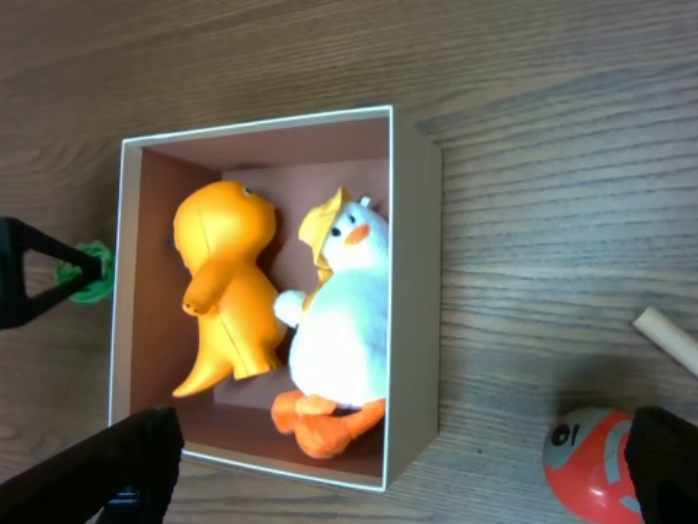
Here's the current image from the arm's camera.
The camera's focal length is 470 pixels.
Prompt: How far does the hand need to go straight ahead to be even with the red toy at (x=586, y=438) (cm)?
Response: Looks like 10.3 cm.

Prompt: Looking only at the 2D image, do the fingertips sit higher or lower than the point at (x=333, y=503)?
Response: In the 2D image, the fingertips appear higher than the point at (x=333, y=503).

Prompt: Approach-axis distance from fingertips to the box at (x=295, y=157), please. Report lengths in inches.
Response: About 10.4 in.

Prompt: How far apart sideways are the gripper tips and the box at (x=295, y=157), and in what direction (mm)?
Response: Approximately 74 mm left.

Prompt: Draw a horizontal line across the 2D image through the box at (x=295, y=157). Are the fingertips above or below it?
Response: In the 2D image, the fingertips are below the box at (x=295, y=157).

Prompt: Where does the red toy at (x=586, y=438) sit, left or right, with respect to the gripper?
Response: Right!

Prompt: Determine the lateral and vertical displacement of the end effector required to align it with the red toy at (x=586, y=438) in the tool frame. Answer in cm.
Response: You'd move 9.3 cm right and 10.5 cm down.

